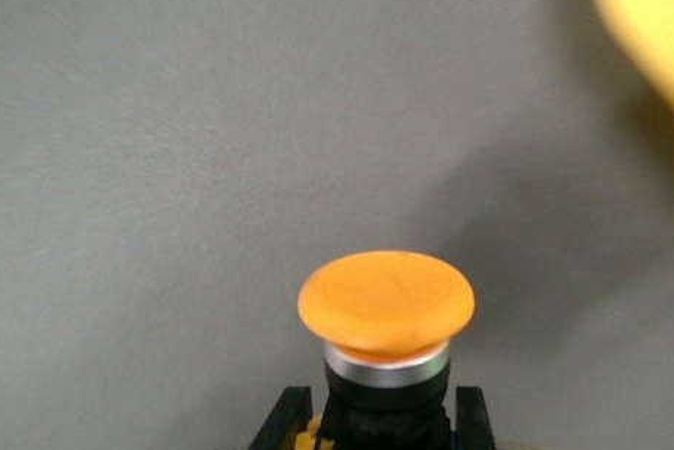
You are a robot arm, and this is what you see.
To fit around the orange-yellow-capped button near 389,305, the fingers should spread 0.040 m.
By my estimate, the orange-yellow-capped button near 389,305 is 0.125 m from the camera.
